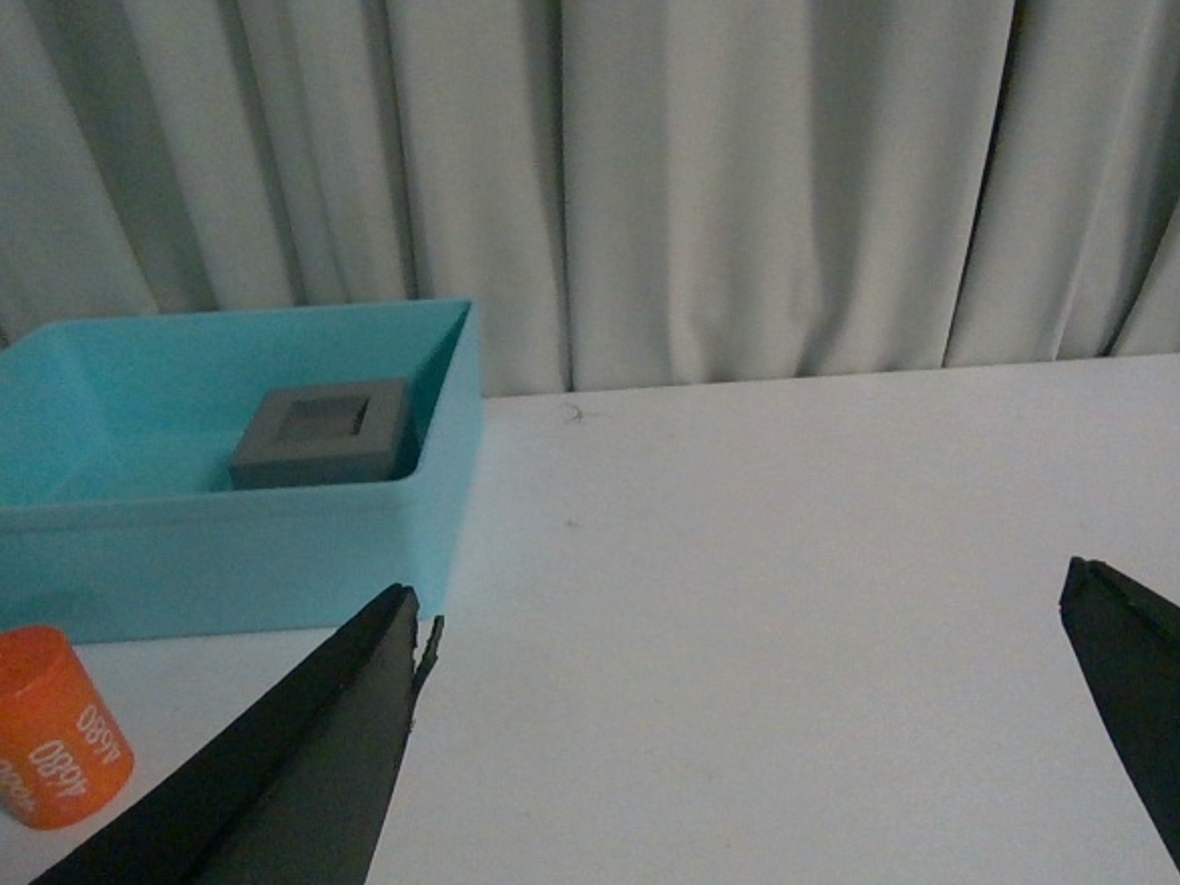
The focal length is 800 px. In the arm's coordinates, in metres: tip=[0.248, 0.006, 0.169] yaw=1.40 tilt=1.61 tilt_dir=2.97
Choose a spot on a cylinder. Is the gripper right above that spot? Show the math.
Cylinder: pixel (51, 731)
Going straight down, the gripper lands: below the image
Error right in the image: about -0.264 m
Error up in the image: about 0.152 m
Image right, in the arm's axes = (cos(yaw), sin(yaw)) = (cos(1.40), sin(1.40)) = (0.170, 0.985)
Image up, in the arm's axes = (-sin(yaw), cos(yaw)) = (-0.985, 0.170)
Move = error right * image right + error up * image up = -0.264 * (0.170, 0.985) + 0.152 * (-0.985, 0.170) = (-0.195, -0.234) m
Target = tip + move = (0.248, 0.006) + (-0.195, -0.234) = (0.053, -0.228) m
Distance to move = sqrt((-0.195)^2 + (-0.234)^2) = 0.305 m
Lined up (within 0.02 m)? 0.305 >= 0.02, so no
